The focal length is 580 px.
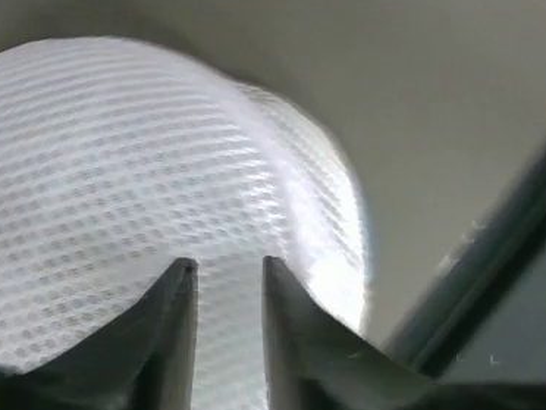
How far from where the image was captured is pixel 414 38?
24.9 cm

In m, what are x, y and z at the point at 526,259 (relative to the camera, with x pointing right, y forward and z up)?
(0.129, 0.304, -0.028)

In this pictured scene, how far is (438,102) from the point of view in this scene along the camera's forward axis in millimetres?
261

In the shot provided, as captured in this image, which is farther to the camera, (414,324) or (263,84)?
(414,324)

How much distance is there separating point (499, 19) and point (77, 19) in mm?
181

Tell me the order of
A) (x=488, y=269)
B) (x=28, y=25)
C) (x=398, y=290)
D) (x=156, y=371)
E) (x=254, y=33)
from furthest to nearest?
(x=488, y=269) > (x=398, y=290) > (x=254, y=33) > (x=28, y=25) > (x=156, y=371)

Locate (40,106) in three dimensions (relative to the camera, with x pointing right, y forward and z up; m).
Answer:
(-0.068, 0.161, 0.029)

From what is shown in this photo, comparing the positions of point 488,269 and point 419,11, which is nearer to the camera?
point 419,11

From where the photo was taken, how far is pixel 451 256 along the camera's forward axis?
11.34 inches

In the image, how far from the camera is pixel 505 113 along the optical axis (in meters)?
0.275

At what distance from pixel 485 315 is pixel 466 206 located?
62mm

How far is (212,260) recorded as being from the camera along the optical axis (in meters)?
0.154

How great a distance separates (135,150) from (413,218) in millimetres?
157

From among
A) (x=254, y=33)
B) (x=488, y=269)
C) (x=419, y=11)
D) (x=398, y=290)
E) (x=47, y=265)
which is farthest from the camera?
(x=488, y=269)

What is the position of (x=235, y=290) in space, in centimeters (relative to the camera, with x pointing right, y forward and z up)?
(-1.0, 15.5, -2.3)

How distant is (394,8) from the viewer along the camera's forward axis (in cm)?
24.2

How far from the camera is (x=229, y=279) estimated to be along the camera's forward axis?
154 millimetres

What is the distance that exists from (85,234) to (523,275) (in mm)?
235

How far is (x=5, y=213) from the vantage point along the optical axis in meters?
0.153

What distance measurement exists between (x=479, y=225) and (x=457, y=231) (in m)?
0.013

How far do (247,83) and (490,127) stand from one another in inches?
4.76

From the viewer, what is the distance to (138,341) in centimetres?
8.9

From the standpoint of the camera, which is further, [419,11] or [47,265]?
[419,11]
